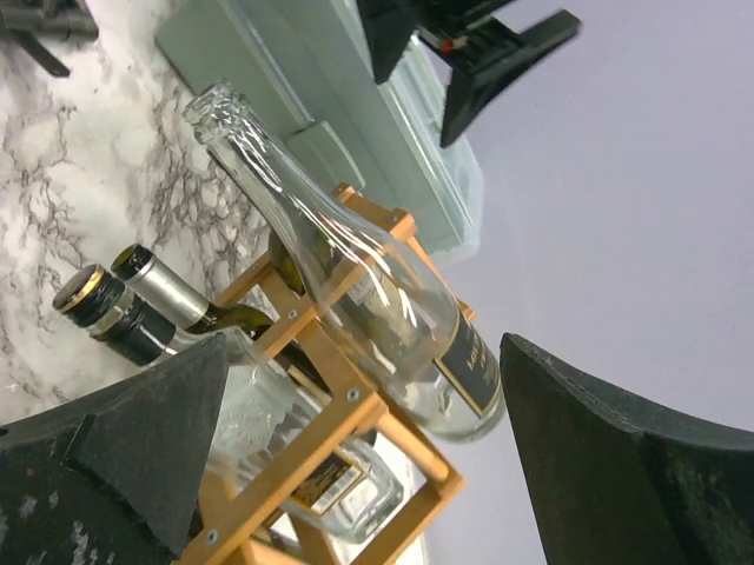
Making a collage where they overlap and the real depth order is kept, which of the black cap @ <92, 291> or the wine bottle @ <137, 265> goes behind?
The wine bottle.

With sorted(objs, key=lambda o: o.x), would the black cap @ <92, 291> appear after or before a detection at the image's centre column?
Before.

If the two objects were actually the same size, which would look smaller in the image, the wine bottle @ <137, 265> or the black cap @ <92, 291>?
The wine bottle.

